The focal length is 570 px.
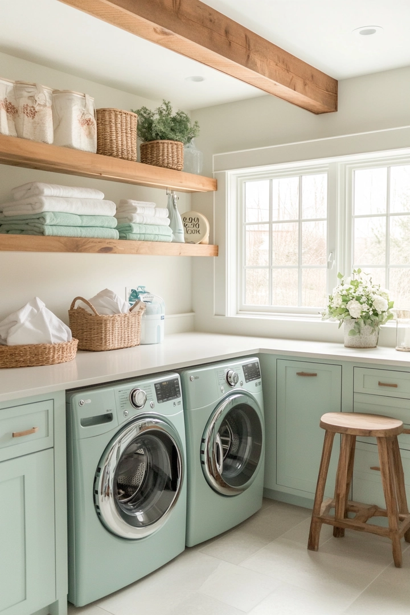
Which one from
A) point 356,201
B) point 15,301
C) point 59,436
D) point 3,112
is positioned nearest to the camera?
point 59,436

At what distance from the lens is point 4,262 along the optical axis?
282 centimetres

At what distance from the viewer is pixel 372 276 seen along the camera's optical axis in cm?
338

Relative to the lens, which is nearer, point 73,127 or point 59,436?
point 59,436

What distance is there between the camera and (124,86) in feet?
11.0

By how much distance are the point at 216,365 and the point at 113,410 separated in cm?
74

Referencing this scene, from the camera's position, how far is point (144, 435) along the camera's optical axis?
92.5 inches

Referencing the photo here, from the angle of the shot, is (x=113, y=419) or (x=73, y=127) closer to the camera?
(x=113, y=419)

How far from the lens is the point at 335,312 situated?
3.12 meters

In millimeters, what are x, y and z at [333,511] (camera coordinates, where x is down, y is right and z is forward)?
(1062, 670, 2947)

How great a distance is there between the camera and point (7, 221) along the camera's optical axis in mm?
2684

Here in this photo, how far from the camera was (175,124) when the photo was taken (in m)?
3.32

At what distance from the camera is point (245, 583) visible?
7.70ft

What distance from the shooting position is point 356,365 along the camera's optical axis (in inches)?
112

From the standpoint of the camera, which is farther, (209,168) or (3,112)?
(209,168)

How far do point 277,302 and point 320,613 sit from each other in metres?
2.03

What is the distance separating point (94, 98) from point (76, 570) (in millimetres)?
2480

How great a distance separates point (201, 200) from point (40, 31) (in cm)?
165

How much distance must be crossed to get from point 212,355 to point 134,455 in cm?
68

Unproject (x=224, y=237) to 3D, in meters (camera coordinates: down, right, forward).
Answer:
(-0.48, 0.13, 3.87)

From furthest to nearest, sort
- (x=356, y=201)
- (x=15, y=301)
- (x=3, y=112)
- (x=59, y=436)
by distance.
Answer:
1. (x=356, y=201)
2. (x=15, y=301)
3. (x=3, y=112)
4. (x=59, y=436)

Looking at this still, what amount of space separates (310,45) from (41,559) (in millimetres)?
2546

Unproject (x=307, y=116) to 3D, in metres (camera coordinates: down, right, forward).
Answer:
(-1.16, 0.62, 3.45)
